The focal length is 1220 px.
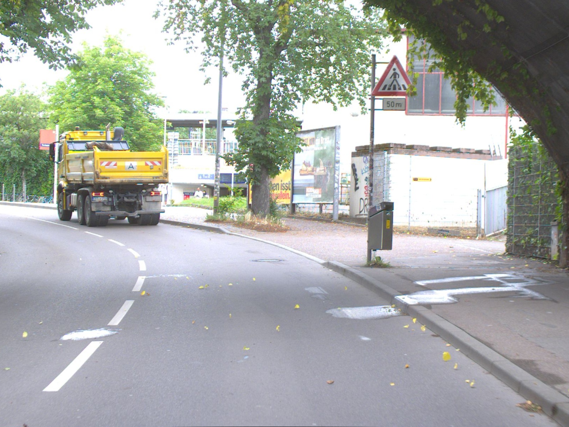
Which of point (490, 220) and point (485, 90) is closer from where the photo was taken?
point (485, 90)

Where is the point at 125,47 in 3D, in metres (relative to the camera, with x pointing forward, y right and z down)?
(73.35, -9.57, -9.97)

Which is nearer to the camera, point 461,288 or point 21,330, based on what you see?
point 21,330

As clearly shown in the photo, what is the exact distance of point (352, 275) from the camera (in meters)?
21.4

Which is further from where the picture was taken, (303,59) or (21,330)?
(303,59)

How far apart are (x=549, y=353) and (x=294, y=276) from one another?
10650 mm

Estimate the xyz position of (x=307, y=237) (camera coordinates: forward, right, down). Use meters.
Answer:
(33.64, 0.64, 0.67)

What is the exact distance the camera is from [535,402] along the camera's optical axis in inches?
352

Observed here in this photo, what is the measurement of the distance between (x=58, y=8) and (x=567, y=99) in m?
15.6

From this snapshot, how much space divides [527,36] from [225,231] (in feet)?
68.3

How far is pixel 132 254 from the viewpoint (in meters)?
27.8

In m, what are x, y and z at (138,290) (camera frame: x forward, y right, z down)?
(18.86, -2.26, 1.18)

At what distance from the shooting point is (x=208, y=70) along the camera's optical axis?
1575 inches

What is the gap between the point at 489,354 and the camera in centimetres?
1078

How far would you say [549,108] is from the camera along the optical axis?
19.6 m

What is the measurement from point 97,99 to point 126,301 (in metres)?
57.2

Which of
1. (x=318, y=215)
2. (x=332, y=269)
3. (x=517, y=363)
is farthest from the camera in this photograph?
(x=318, y=215)

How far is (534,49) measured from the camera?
58.1 ft

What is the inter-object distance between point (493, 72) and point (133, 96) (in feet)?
183

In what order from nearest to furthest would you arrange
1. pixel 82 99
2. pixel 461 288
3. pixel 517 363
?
pixel 517 363 < pixel 461 288 < pixel 82 99

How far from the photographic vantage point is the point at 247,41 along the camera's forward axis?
39481mm

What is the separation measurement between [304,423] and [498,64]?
42.2 feet

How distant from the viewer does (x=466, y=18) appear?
18.7m
